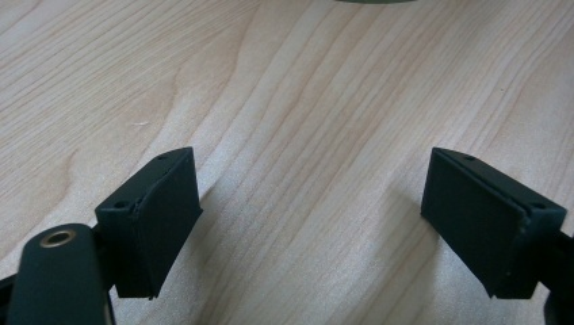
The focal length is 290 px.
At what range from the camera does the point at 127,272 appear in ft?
0.21

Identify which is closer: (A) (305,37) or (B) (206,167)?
(B) (206,167)

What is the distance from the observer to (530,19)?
144 millimetres

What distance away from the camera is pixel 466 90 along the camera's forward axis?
0.12 m

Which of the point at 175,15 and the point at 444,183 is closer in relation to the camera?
the point at 444,183

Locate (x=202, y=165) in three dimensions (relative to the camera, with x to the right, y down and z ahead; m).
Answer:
(-0.032, 0.001, 0.109)

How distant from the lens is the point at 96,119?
0.388 feet

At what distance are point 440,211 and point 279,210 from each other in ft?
0.16

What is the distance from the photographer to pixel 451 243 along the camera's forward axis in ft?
0.26

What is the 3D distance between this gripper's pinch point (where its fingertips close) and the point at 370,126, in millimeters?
32

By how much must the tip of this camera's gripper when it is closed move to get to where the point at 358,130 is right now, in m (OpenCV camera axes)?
(0.018, -0.020, 0.002)

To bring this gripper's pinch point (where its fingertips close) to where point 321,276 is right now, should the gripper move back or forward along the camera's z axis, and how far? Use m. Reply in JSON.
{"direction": "back", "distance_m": 0.021}

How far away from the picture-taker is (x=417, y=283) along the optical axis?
9.1 cm

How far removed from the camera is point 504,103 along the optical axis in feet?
0.40

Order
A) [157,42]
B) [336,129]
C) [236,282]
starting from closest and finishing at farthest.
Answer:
[236,282] → [336,129] → [157,42]

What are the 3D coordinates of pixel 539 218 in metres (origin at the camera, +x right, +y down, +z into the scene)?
(0.050, 0.011, 0.058)

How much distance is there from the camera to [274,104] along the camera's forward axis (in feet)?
0.40

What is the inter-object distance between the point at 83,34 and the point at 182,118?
0.240 feet

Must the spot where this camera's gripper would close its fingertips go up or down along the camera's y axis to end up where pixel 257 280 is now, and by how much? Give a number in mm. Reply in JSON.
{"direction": "down", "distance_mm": 30}

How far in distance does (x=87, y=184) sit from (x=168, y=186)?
54 millimetres

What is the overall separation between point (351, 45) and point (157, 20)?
3.72 inches

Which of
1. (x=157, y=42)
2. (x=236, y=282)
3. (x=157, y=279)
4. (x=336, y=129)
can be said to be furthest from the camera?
(x=157, y=42)

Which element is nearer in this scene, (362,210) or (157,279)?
(157,279)

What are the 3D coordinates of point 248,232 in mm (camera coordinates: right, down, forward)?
(-13, 23, 99)

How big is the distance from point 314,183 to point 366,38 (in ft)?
0.26

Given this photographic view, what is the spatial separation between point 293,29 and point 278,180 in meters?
0.08

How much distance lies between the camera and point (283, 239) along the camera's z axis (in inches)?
3.84
